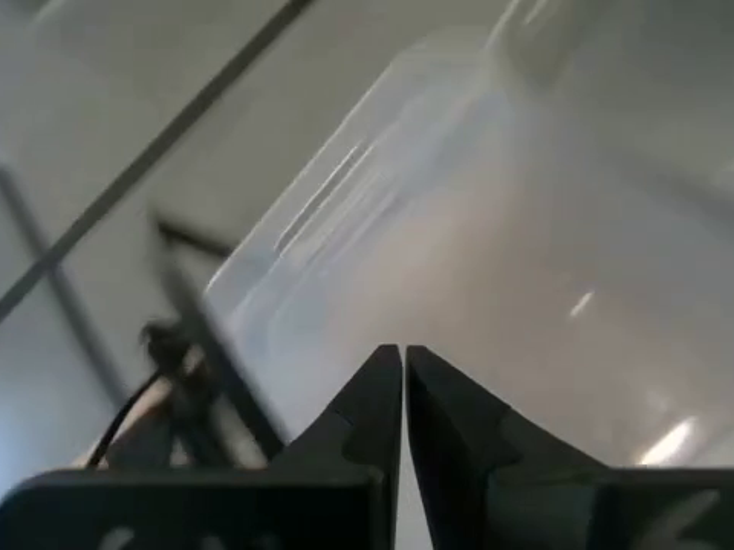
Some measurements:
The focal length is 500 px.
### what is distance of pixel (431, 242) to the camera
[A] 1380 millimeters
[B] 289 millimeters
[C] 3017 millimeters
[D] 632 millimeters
B

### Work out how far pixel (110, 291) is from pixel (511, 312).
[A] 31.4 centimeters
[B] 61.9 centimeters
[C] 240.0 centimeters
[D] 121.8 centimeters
A

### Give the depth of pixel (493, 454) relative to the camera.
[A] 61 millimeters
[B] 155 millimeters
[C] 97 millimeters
A

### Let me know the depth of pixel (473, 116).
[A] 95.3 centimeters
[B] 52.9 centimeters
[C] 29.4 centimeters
C

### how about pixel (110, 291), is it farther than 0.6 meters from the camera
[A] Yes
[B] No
B

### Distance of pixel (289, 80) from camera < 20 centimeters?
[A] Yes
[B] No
B

